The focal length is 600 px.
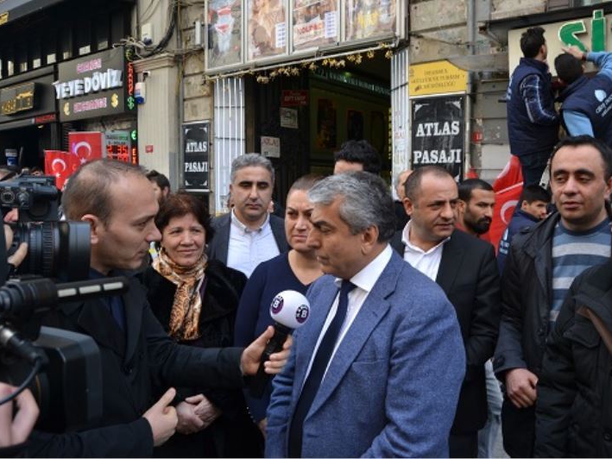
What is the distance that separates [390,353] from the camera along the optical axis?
6.60 ft

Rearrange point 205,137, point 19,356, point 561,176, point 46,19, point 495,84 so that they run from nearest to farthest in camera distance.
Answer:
point 19,356 < point 561,176 < point 495,84 < point 205,137 < point 46,19

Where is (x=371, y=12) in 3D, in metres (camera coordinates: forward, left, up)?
(8.14, -0.90, 2.96)

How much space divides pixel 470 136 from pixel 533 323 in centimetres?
484

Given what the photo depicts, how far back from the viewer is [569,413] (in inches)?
95.0

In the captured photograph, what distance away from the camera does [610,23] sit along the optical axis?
5.67 m

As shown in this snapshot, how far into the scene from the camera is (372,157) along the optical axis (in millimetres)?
4741

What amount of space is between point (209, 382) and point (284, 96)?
354 inches

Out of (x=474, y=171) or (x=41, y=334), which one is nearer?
(x=41, y=334)

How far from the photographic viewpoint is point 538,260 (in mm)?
2875

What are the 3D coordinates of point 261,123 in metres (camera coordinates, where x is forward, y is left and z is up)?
(10.76, 0.81, 1.90)

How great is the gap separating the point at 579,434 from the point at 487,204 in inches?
102

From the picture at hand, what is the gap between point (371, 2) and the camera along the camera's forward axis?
26.8ft

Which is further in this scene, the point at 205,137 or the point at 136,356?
the point at 205,137

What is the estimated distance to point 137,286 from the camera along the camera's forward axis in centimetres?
239

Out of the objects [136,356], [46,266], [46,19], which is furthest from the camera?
[46,19]

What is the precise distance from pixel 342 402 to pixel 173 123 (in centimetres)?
993

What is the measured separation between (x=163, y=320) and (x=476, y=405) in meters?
1.66

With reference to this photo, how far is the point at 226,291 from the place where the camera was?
3.25 metres

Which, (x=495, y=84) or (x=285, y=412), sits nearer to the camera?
(x=285, y=412)

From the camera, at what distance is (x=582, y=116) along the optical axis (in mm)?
4415

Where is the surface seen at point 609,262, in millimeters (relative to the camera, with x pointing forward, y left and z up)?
(2426, -1242, -136)

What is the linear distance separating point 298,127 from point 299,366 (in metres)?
9.40
